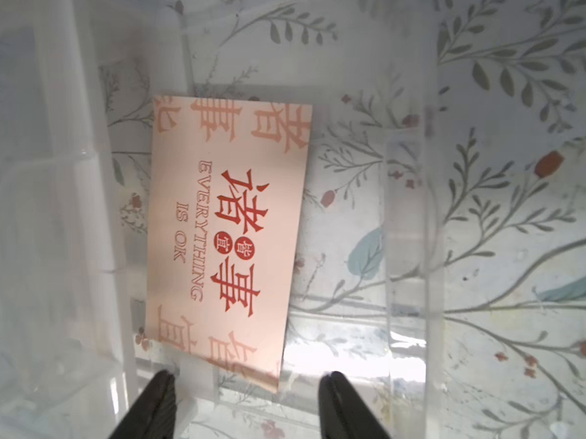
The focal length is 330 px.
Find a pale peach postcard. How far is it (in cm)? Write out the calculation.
Position in the image: (229, 147)
Opposite edges: (213, 364), (233, 100)
Apparent size = sqrt((233 - 213)^2 + (364 - 100)^2) = 265 px
True size ≈ 14.5 cm
Distance from the camera = focal length * true size / apparent size = 330 * 14.5 / 265 = 18.1 cm
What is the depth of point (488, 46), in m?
0.128
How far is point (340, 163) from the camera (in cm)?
15.8
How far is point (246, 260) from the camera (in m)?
0.181
